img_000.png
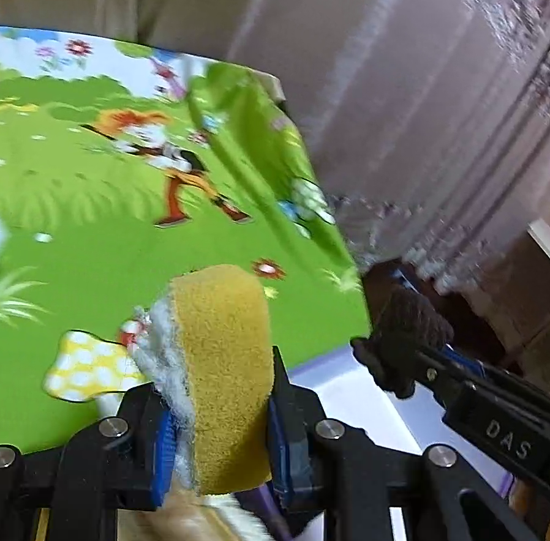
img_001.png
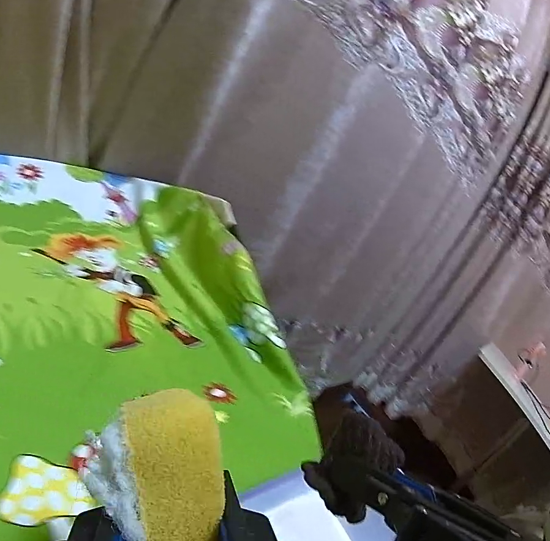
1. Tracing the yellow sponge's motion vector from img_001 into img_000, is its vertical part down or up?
up
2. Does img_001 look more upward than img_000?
yes
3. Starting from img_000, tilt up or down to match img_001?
up
